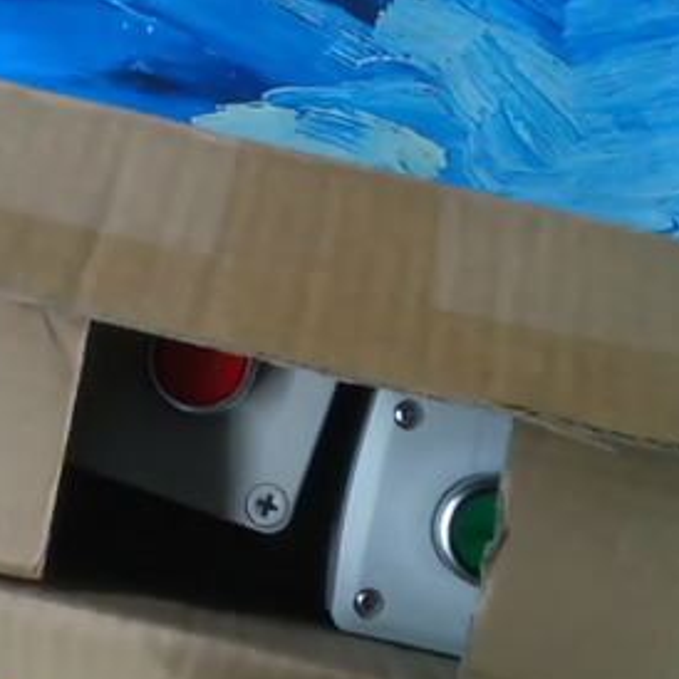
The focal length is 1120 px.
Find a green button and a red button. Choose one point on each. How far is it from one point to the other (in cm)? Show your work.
Green button: pixel (472, 521), depth ~ 29.2 cm
Red button: pixel (197, 370), depth ~ 29.0 cm
Gap in the image plane ~ 8.2 cm
Depth gap = 29.2 - 29.0 = 0.2 cm
Total distance = sqrt(gap in the image plane**2 + depth gap**2) = sqrt(8.2**2 + 0.2**2) = 8.2 cm
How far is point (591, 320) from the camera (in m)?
0.23
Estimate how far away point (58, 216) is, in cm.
22.7
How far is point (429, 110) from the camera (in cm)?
38.6
